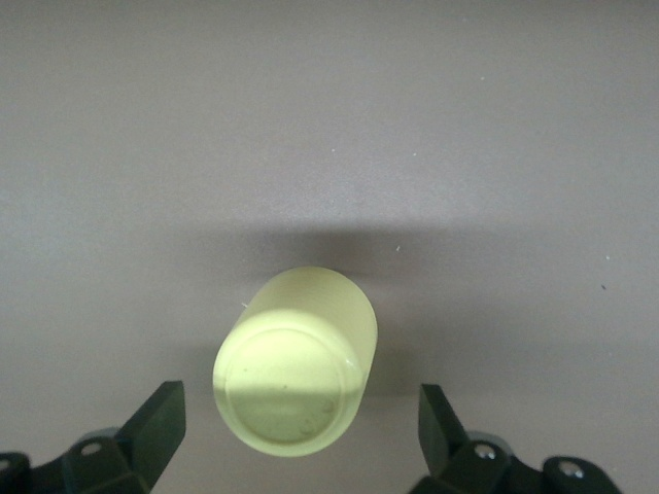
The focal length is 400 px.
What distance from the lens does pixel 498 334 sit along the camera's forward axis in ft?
0.72

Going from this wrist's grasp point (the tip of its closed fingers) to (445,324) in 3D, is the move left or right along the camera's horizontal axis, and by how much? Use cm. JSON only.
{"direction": "right", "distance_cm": 7.4}

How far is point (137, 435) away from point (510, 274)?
7.53 inches

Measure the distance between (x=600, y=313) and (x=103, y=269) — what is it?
0.931 ft

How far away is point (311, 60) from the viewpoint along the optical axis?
0.723 ft

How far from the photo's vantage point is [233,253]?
0.747 feet

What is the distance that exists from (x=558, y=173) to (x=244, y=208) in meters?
0.17

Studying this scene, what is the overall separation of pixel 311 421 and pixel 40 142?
0.736ft

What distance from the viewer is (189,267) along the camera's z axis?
23.0 centimetres

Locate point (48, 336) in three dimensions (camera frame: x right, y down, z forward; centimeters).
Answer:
(-17.0, 5.2, 23.6)

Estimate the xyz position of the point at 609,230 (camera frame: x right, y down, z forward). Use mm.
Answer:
(151, -10, 215)

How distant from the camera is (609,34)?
0.21m

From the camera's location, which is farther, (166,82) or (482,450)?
(166,82)

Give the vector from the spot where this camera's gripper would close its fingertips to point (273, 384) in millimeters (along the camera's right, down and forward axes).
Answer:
(-10, -12, -23)

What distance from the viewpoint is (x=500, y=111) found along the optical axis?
8.50 inches

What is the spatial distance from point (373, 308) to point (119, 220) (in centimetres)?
15.5

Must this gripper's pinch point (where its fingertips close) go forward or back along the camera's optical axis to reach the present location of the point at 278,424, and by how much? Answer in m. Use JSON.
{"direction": "back", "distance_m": 0.022}

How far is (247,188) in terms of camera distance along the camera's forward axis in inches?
8.89

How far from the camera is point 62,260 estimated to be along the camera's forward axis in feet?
0.77

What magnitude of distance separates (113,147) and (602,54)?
0.905 ft

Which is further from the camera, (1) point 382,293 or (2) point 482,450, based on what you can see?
(1) point 382,293

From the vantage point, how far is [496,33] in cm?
21.4

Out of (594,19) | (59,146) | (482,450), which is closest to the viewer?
(482,450)

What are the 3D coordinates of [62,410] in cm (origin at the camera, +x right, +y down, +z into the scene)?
(-16.3, 9.7, 23.8)

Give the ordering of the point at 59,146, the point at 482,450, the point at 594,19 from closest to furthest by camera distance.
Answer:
the point at 482,450, the point at 594,19, the point at 59,146

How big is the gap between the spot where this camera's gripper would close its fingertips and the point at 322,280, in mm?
55
